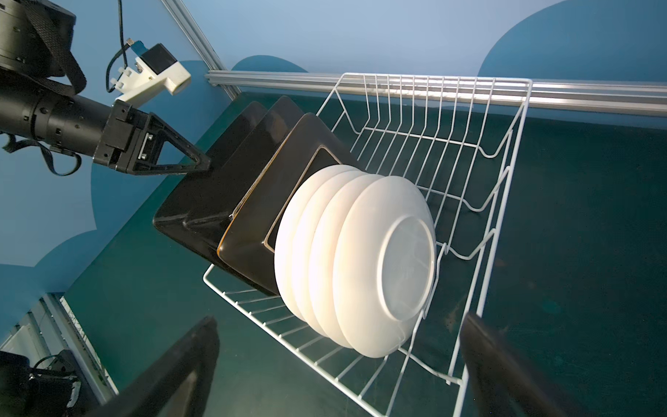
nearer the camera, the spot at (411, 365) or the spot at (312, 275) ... The spot at (312, 275)
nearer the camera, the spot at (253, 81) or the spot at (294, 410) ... The spot at (294, 410)
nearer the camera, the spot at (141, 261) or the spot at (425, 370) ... The spot at (425, 370)
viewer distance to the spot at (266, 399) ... 0.37 meters
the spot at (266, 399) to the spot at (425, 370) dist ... 0.23 meters
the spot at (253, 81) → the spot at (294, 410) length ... 0.73 meters
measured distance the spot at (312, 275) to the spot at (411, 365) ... 0.19 meters
